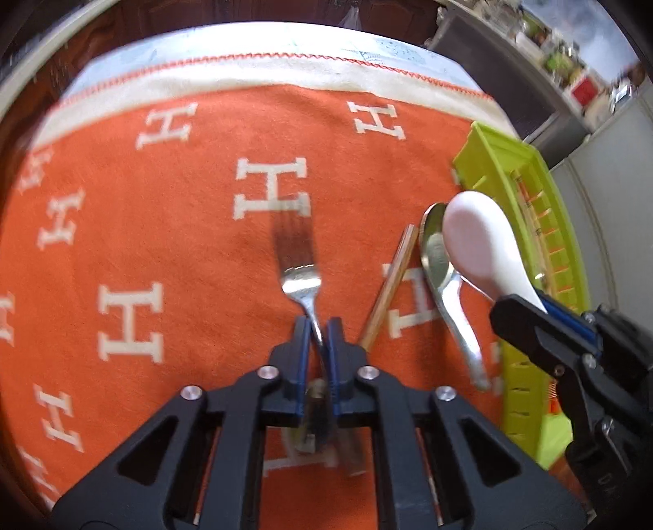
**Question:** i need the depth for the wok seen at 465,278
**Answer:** I can't answer that: there isn't a wok in the photo.

**Question:** What depth would a depth sensor at the camera report for pixel 118,315?
**Answer:** Looks like 107 mm.

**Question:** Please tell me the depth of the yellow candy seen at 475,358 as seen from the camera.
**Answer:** The camera can't see the yellow candy from here.

**Question:** Give me the depth of the fork seen at 300,267.
**Answer:** The depth is 137 mm.

